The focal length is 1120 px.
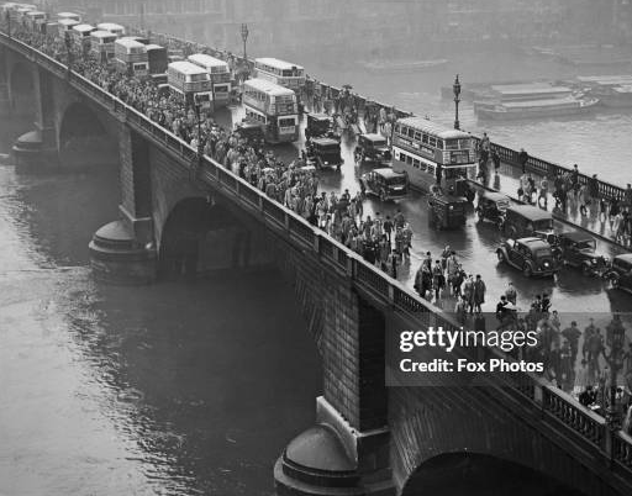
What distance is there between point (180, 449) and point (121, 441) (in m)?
2.46

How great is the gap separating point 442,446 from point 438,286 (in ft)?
15.8

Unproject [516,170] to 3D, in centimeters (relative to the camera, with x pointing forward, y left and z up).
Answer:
(4890, -875, 336)

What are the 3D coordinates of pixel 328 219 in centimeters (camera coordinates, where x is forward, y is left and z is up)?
(3850, -44, 100)

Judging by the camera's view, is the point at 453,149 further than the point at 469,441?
Yes

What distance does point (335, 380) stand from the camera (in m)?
35.2

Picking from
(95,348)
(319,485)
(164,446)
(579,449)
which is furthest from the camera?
(95,348)

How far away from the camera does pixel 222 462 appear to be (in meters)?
40.1

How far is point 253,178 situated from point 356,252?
1204 centimetres

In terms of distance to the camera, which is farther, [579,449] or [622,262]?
[622,262]

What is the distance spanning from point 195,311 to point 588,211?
22.0 meters

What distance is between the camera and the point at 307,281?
3856 centimetres

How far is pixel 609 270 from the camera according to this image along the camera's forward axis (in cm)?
3327

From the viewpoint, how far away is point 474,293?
30.1 meters

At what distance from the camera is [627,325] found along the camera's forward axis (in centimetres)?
2985

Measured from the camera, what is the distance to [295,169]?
45914mm

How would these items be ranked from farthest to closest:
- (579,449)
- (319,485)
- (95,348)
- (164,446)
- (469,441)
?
(95,348) → (164,446) → (319,485) → (469,441) → (579,449)

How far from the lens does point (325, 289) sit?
3575cm

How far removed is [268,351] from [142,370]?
5610 mm

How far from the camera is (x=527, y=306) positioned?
31677mm

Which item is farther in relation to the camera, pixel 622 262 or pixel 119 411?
pixel 119 411

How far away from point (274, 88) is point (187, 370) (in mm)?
18619

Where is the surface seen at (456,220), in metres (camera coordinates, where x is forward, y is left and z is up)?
(40.28, -5.03, 1.00)
